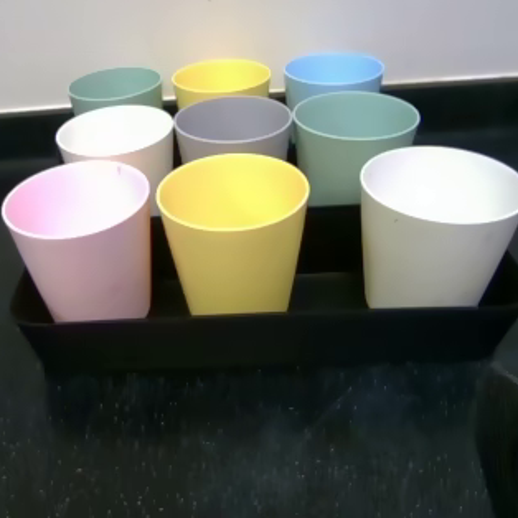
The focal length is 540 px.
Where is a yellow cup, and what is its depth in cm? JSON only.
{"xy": [230, 197], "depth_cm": 33.8}
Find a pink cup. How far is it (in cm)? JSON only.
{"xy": [76, 218], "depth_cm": 33.5}
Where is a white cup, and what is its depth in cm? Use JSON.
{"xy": [442, 197], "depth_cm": 32.1}
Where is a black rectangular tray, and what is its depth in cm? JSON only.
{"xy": [329, 334], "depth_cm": 28.6}
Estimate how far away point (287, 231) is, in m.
0.28
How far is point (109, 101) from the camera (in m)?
0.44
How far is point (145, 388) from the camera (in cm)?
29.3
